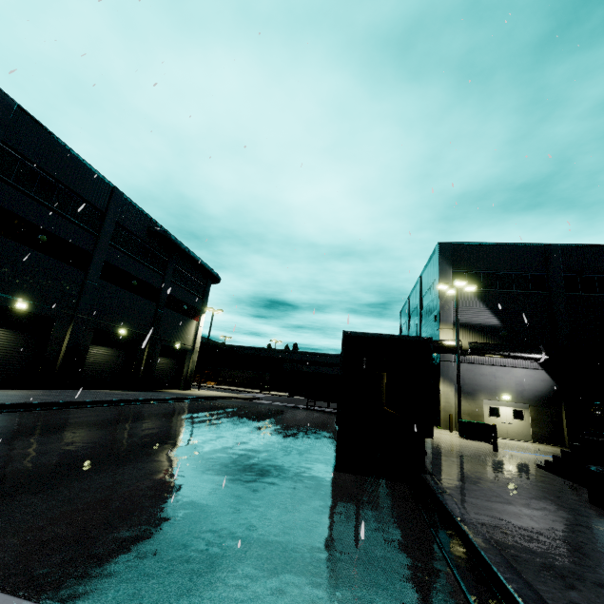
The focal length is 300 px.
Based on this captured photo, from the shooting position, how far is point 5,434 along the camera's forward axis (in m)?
8.63

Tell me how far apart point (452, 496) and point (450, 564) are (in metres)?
2.58

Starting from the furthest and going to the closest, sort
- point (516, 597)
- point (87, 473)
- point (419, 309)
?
1. point (419, 309)
2. point (87, 473)
3. point (516, 597)

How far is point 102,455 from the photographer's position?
769cm

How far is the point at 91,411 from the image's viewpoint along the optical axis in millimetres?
14286

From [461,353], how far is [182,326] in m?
27.1

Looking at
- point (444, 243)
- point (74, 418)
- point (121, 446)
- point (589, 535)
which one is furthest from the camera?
point (444, 243)

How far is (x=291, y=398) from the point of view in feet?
166

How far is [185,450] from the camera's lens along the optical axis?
9.06 metres

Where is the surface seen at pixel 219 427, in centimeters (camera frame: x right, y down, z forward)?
(-374, 570, 1375)

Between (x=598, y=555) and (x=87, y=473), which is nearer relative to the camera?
(x=598, y=555)

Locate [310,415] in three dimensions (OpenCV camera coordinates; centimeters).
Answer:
(70, 914, 2446)

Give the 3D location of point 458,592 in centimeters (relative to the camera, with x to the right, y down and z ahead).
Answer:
(194, 358, 374)

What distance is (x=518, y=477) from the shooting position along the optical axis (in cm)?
912

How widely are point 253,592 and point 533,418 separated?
82.8 feet

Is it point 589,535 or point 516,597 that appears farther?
point 589,535

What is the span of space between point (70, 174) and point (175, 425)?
18022 mm

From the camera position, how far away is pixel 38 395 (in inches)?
624

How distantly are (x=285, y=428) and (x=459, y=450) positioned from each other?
8090 mm

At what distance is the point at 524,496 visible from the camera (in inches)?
283

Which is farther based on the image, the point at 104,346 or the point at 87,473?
the point at 104,346

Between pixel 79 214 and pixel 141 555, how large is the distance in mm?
23308

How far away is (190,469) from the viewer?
734 cm
